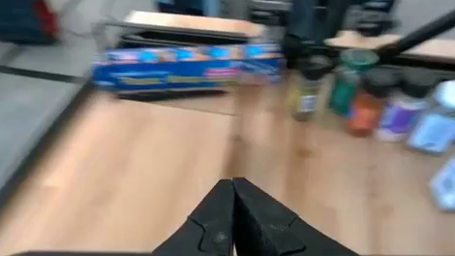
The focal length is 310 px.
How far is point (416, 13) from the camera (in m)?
2.408
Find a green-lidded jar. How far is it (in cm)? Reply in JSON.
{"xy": [358, 58], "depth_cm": 47.3}
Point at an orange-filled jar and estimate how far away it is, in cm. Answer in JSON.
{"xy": [376, 85], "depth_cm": 43.7}
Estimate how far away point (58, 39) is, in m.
2.311
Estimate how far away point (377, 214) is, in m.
0.411
